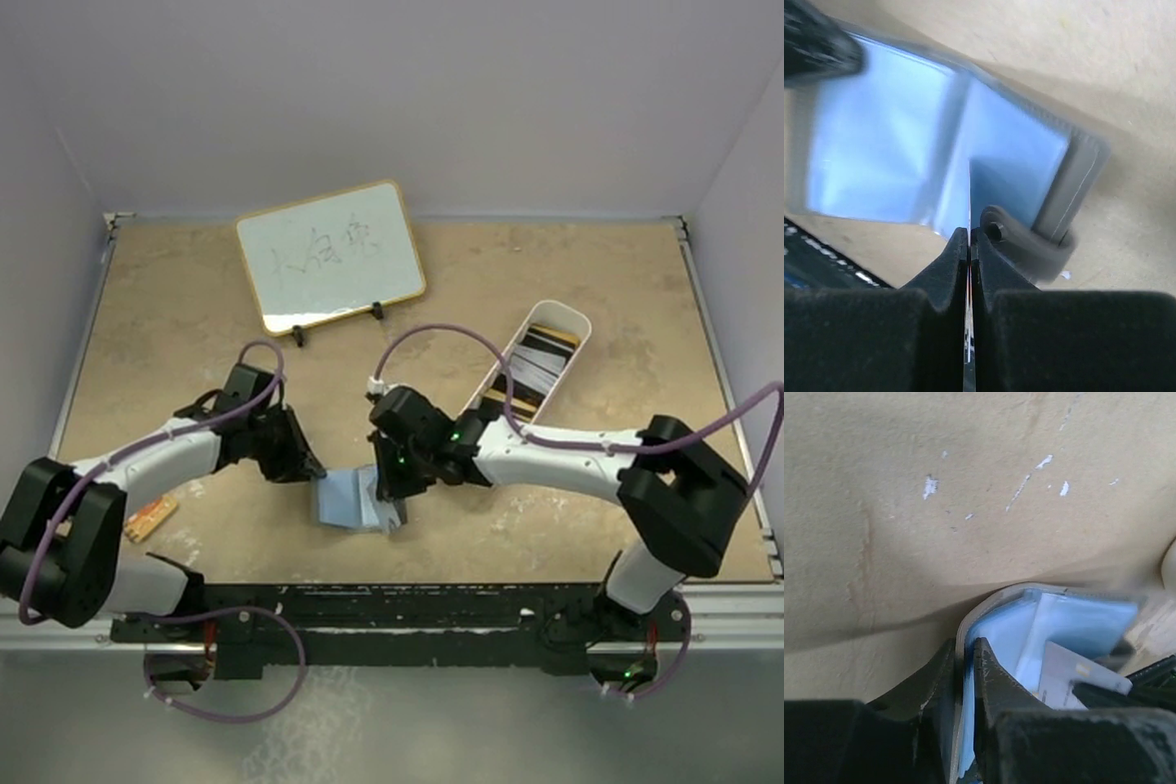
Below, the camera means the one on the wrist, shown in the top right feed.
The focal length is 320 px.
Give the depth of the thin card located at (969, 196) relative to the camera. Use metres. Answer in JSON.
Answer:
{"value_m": 0.166}
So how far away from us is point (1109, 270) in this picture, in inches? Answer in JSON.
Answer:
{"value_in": 7.0}
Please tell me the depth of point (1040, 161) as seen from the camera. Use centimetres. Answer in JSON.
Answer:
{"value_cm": 13.8}
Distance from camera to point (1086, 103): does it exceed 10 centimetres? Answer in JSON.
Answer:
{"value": true}
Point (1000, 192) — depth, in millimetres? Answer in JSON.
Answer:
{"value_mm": 153}
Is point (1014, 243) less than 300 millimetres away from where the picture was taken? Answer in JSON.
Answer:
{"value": true}
